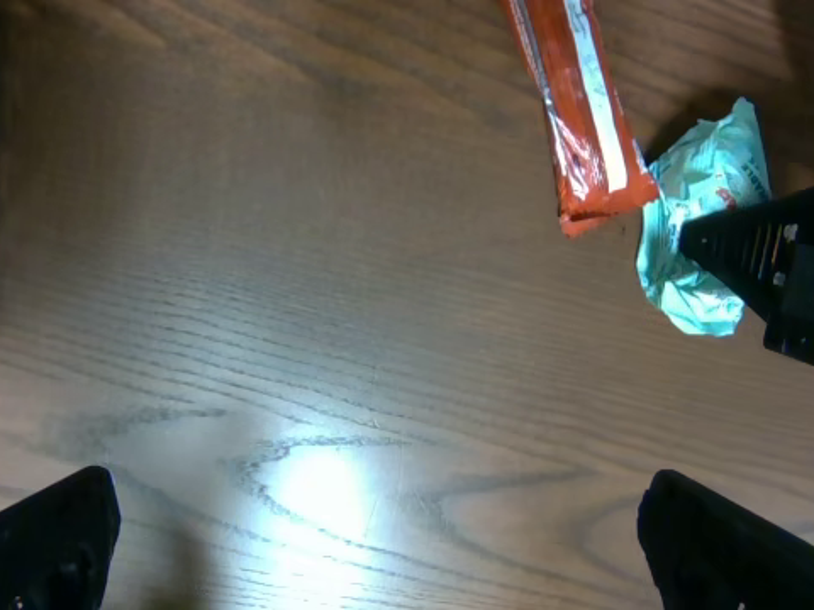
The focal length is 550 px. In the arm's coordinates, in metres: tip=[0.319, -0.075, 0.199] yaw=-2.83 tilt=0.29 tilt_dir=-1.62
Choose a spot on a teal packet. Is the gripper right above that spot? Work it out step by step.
Teal packet: at (708, 171)
Going straight down, the gripper lands at: (331, 296)
Gap right in the picture ≈ 0.182 m
Gap up in the picture ≈ 0.069 m
Picture right, in the arm's axes = (cos(yaw), sin(yaw)) = (cos(-2.83), sin(-2.83)) = (-0.952, -0.307)
Picture up, in the arm's axes = (-sin(yaw), cos(yaw)) = (0.307, -0.952)
Move = gap right * picture right + gap up * picture up = 0.182 * (-0.952, -0.307) + 0.069 * (0.307, -0.952) = (-0.152, -0.122) m
Goal = tip + move = (0.319, -0.075) + (-0.152, -0.122) = (0.167, -0.197) m
Length of the move = sqrt((-0.152)^2 + (-0.122)^2) = 0.195 m
Lined up (within 0.02 m)? 0.195 >= 0.02, so no
